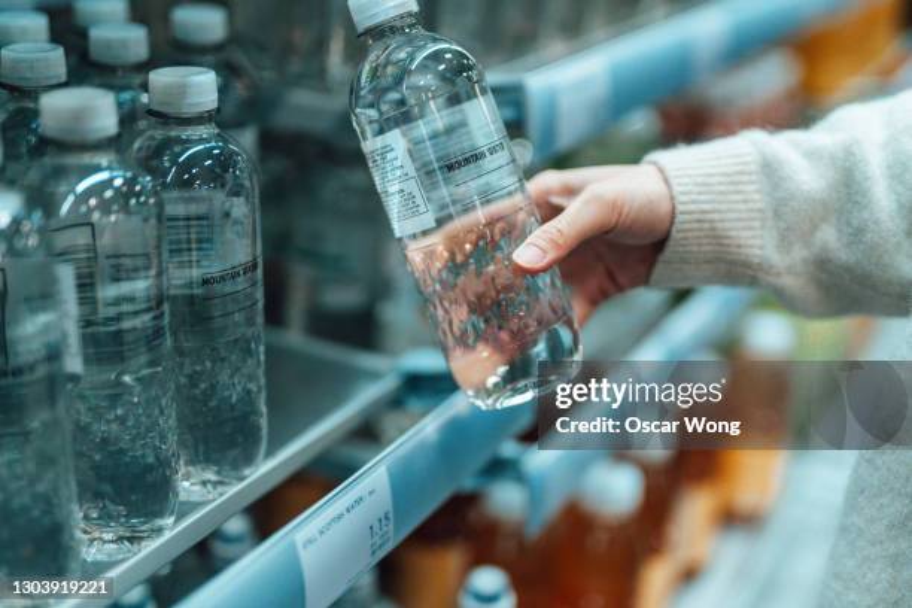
Is distance camera to the bottle on shelf seen at (112, 321) smaller than 1m? Yes or no?
Answer:
yes
Of the two, the sweater cuff and the bottle cap seen at (78, 115), which is closest to the camera?
Answer:
bottle cap
What's the length of the vector from the spot at pixel (99, 486) to the bottle on shelf seen at (112, 321)? (in metres) Leave out the unit.
Answer:
0.088
Quick one: how much further out is the spot at pixel (698, 255) than the spot at pixel (99, 486)? (in metres) Leave out the unit.
Answer:
0.152
From the camera, how far is the bottle with orange liquid seen at (757, 415)? (in metres) Leave out the unit.
Answer:
1.477
Give the depth of the spot at pixel (443, 280) relative to the camera. (in metres) Leave out the unit.
Answer:
0.844
Give the depth of the spot at pixel (3, 383) relative to the camera. (in metres) Leave out the unit.
Answer:
0.677
Checking: how far is the sweater cuff seen at (713, 215) from the bottle cap seen at (78, 115)? (in metres) Leave out the unit.
Answer:
0.372
